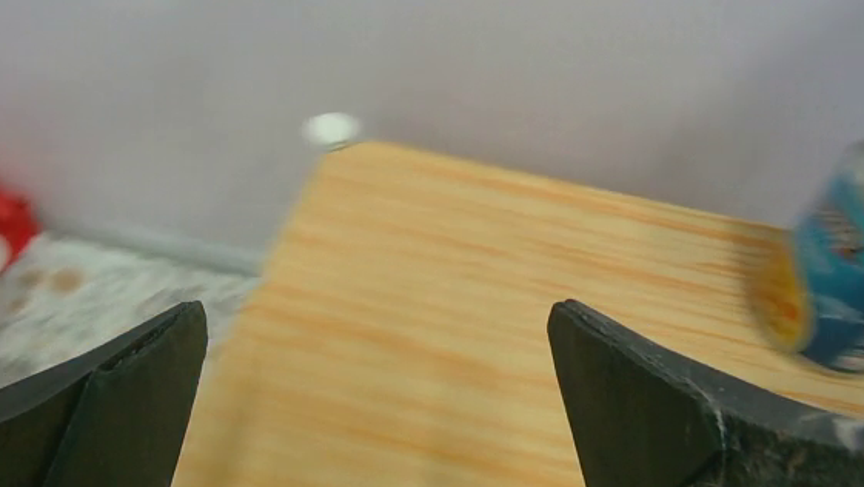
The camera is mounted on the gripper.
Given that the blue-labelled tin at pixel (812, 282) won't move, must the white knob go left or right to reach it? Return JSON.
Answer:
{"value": "right"}
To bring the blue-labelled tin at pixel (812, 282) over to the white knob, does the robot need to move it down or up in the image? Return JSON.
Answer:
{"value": "up"}
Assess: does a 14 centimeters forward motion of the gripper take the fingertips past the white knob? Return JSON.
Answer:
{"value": false}
